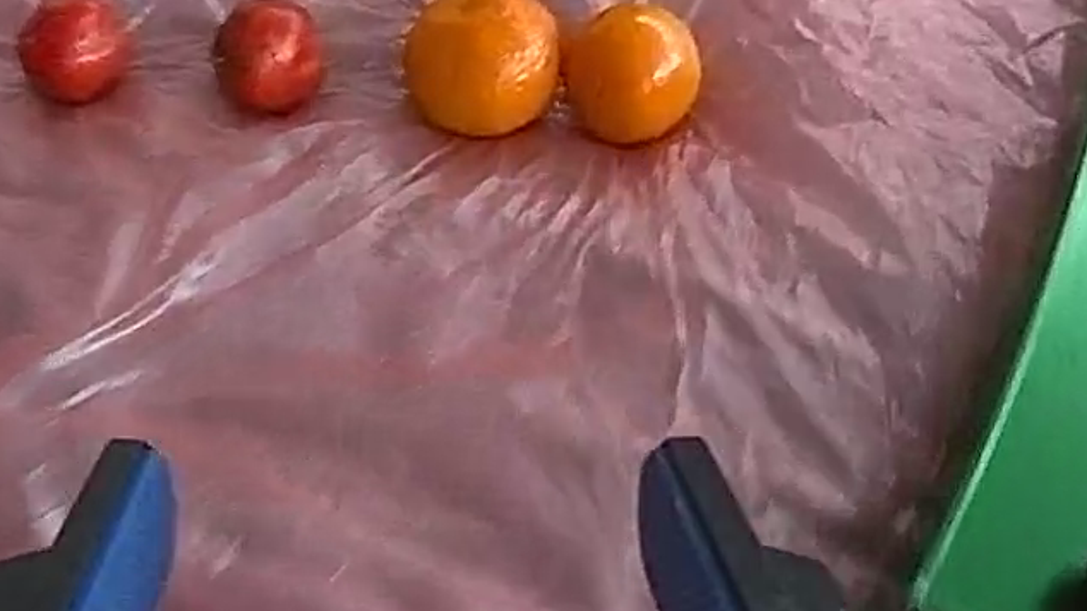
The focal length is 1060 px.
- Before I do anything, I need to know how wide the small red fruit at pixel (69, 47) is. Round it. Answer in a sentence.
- The span of the small red fruit at pixel (69, 47) from edge to edge is 3 centimetres.
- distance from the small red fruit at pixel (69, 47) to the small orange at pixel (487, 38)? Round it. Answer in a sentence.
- The small red fruit at pixel (69, 47) and the small orange at pixel (487, 38) sit about 12 centimetres from each other.
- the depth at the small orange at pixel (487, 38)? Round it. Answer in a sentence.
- The depth of the small orange at pixel (487, 38) is 28 centimetres.
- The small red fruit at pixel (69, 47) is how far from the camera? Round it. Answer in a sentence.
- The distance between the camera and the small red fruit at pixel (69, 47) comes out to 29 centimetres.
